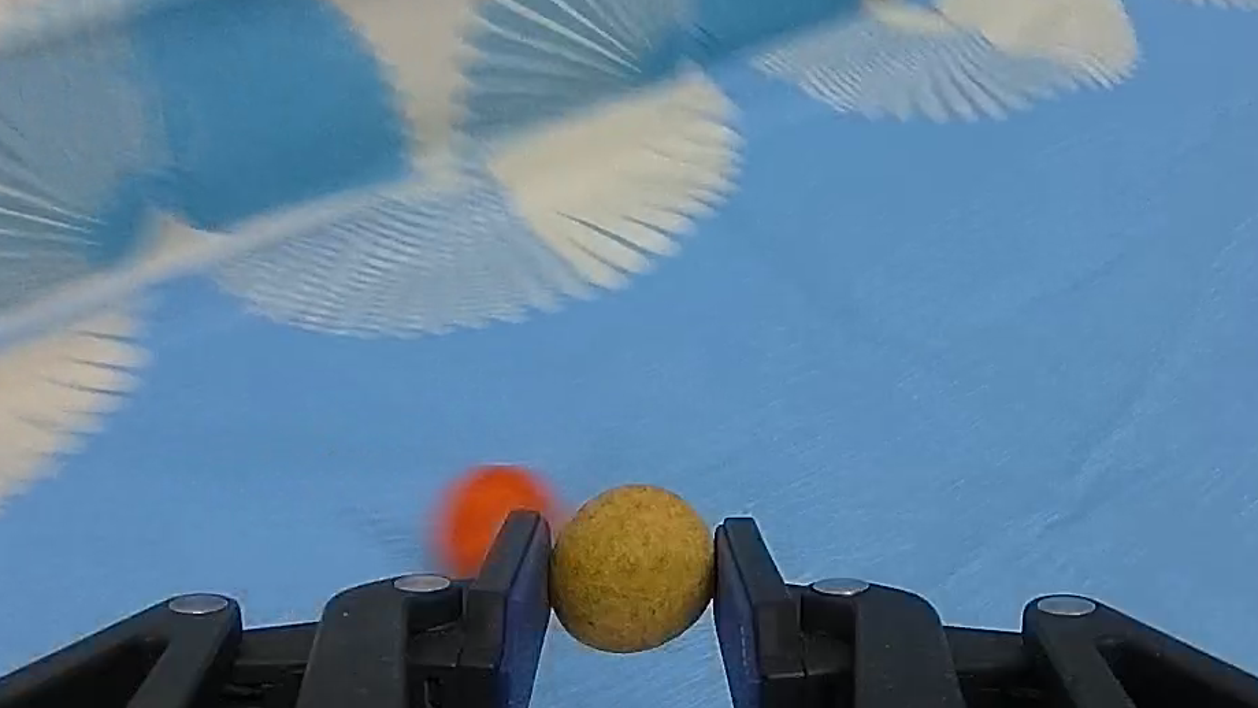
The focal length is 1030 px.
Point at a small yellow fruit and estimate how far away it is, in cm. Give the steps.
Pixel: (630, 566)
Opposite edges: (631, 485), (631, 651)
Size in the image = 651 - 485 = 166 px
Actual size ≈ 2.3 cm
Distance from the camera = focal length * actual size / size in the image = 1030 * 2.3 / 166 = 14.3 cm
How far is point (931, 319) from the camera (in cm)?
36.7
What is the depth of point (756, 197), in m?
0.45
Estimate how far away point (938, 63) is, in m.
0.54
